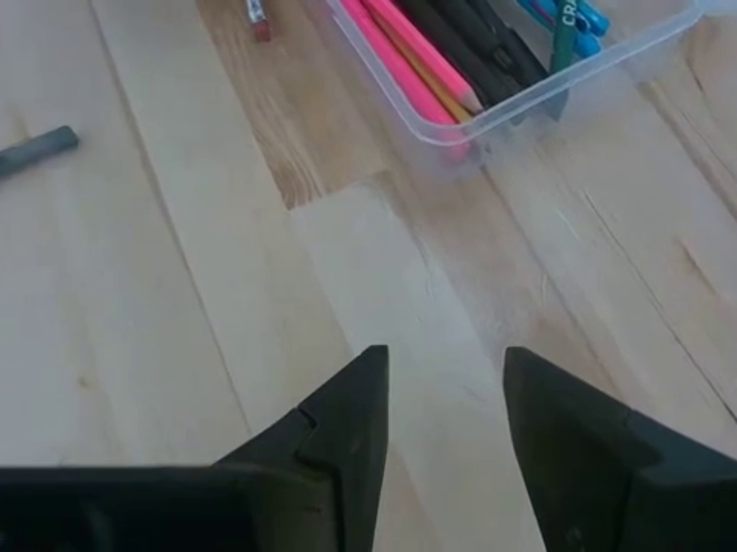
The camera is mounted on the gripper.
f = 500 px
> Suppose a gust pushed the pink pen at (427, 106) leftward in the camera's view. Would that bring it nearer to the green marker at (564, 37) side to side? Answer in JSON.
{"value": "no"}
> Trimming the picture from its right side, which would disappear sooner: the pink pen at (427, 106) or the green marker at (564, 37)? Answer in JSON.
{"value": "the green marker"}
